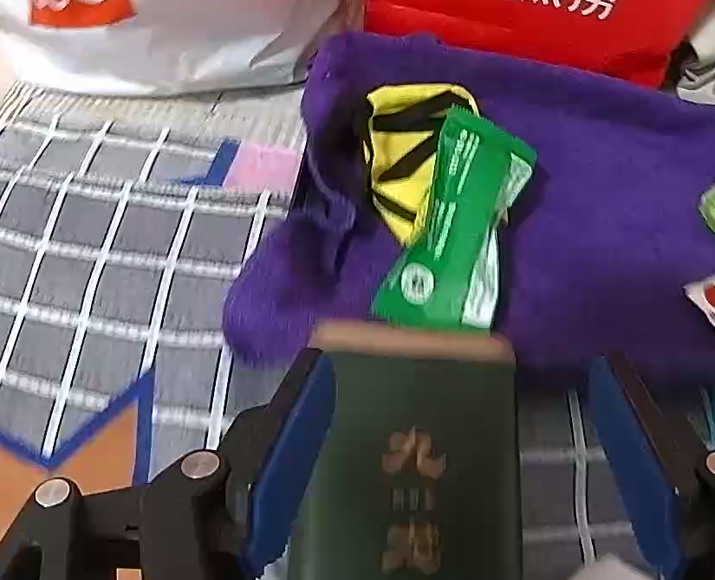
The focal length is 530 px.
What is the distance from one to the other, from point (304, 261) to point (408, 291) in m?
0.050

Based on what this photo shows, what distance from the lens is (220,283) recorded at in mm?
267

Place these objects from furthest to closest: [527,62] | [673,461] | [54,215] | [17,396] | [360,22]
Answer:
[360,22], [527,62], [54,215], [17,396], [673,461]

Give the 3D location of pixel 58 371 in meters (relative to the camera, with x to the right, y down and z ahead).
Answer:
(-0.154, 0.045, 0.239)

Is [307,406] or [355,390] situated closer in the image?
[307,406]

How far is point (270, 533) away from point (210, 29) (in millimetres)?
275

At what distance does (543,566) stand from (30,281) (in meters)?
0.296

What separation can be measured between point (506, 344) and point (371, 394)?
0.183 ft

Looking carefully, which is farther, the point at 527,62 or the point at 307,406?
the point at 527,62

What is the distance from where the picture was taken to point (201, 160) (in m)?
0.305

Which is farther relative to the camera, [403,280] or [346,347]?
[403,280]

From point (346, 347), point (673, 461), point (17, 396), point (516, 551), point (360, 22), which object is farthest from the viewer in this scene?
point (360, 22)

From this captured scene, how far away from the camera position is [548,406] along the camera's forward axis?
246mm

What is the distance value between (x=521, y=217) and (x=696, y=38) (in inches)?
8.34

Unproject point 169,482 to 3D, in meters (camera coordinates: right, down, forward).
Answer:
(-0.031, 0.031, 0.078)

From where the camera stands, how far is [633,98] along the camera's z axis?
12.56 inches

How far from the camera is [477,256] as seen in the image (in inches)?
9.78

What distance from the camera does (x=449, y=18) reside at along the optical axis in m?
0.315

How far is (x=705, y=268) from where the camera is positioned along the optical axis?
0.943 ft

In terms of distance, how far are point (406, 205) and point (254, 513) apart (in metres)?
0.214

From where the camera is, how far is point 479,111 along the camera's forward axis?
331 millimetres

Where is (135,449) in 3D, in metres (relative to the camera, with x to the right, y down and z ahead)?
(-0.104, 0.074, 0.224)

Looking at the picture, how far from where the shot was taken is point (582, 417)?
243 mm
